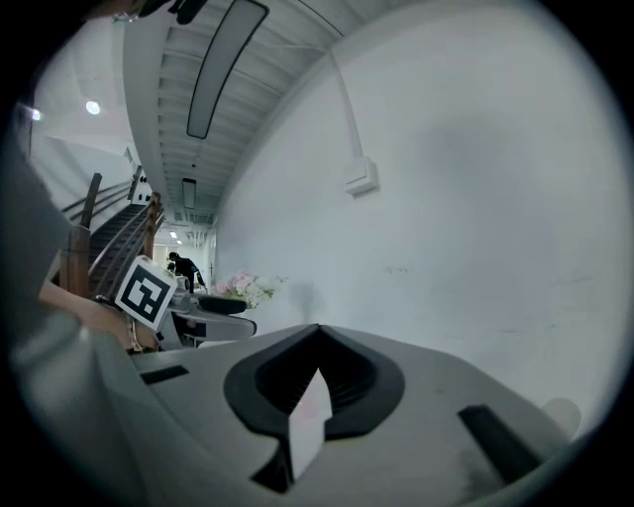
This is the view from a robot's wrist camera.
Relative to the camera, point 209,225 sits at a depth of 402.6 cm.
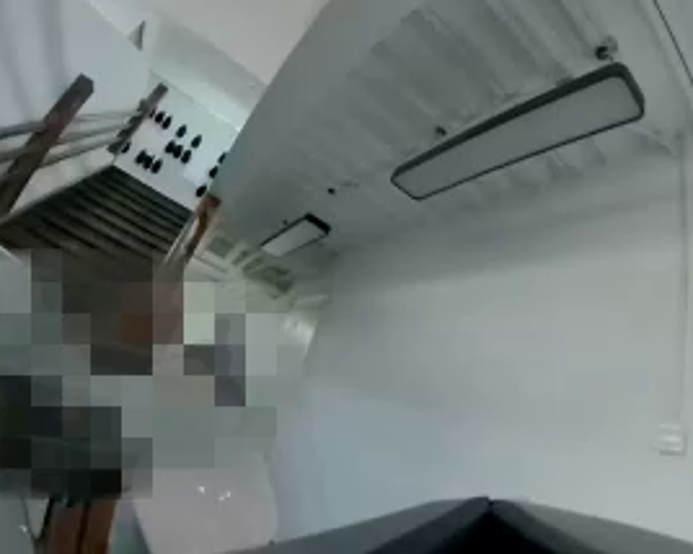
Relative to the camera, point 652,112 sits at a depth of 122.7 cm.
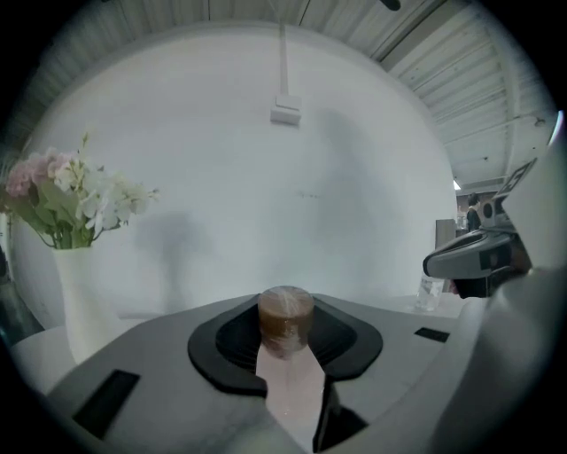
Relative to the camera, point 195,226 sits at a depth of 29.4 cm.
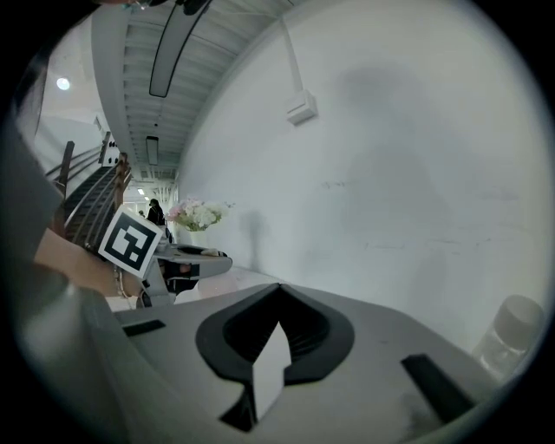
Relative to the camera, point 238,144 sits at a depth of 63.7 cm.
